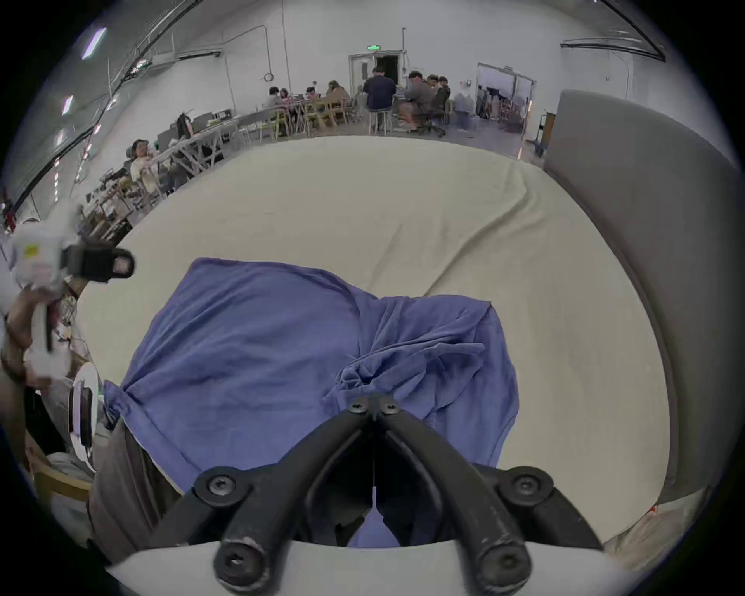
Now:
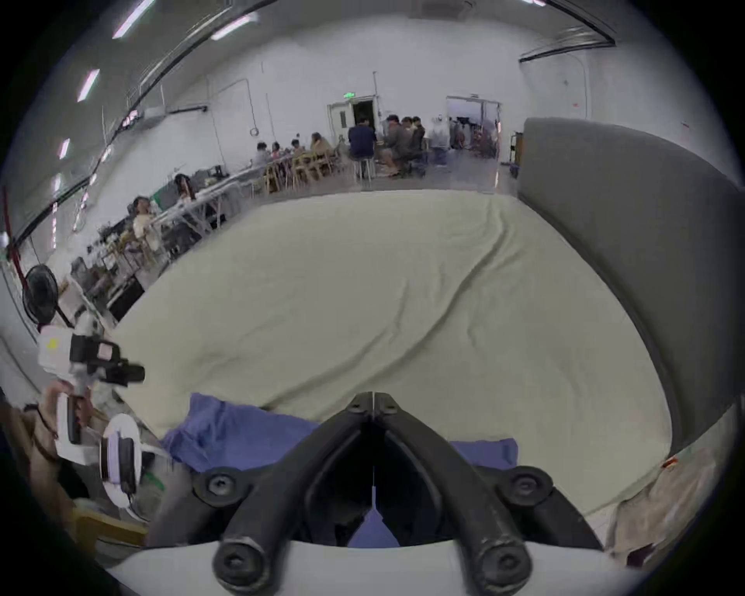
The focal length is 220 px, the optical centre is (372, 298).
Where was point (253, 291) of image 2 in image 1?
[222, 228]
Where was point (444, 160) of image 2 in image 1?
[467, 126]
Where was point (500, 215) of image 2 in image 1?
[522, 178]
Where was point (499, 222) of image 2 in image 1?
[521, 185]
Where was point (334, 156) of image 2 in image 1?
[350, 106]
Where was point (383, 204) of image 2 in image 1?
[390, 148]
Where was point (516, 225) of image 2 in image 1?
[539, 193]
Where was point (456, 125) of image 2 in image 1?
[484, 94]
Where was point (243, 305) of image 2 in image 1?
[208, 243]
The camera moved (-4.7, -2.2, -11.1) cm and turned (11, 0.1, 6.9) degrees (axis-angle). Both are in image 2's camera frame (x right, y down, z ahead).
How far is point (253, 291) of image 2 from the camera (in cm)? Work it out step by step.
Match in image 1: (222, 228)
Lens distortion: too large to triangulate
Estimated depth ≈ 60.4 cm
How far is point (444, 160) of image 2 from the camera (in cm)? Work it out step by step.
Match in image 1: (467, 126)
Lens distortion: too large to triangulate
Estimated depth ≈ 490.8 cm
